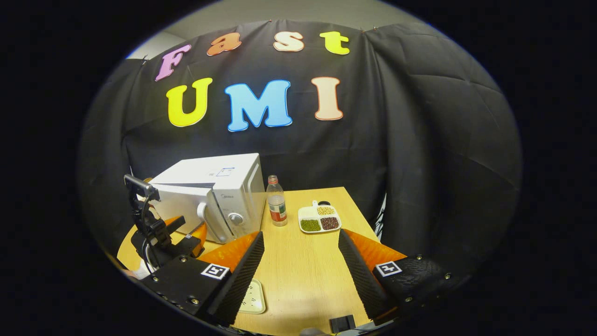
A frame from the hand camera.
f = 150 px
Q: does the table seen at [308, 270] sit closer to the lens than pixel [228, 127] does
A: yes
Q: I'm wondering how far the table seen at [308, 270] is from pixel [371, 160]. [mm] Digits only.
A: 752
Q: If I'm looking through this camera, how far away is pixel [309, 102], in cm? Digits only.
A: 71.0
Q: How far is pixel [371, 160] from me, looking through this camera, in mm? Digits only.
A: 823
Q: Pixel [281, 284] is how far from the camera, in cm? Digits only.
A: 28.2
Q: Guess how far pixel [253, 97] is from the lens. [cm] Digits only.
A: 66.5
